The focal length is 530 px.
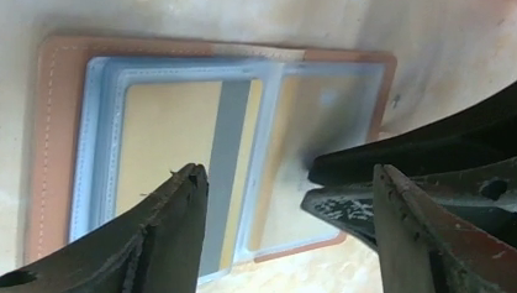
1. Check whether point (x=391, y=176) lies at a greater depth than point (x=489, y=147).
no
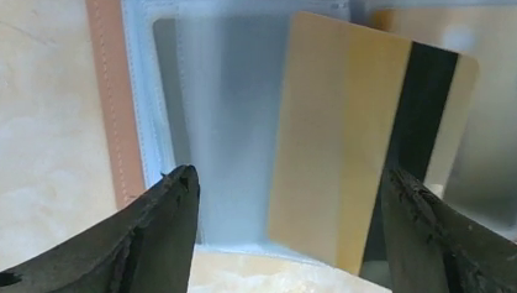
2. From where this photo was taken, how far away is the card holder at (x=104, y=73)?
0.179 meters from the camera.
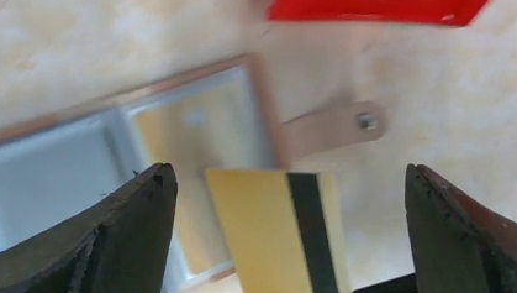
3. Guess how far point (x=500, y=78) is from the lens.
That's 0.337 meters.
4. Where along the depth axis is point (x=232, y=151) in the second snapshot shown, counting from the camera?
0.173 meters from the camera.
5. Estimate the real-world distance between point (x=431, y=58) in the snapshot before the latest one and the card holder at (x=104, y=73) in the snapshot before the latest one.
0.105 meters or so.
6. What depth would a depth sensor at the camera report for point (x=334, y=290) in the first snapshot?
The camera is 0.308 meters from point (x=334, y=290) in the first snapshot.
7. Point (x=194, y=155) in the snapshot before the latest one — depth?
About 0.177 meters.
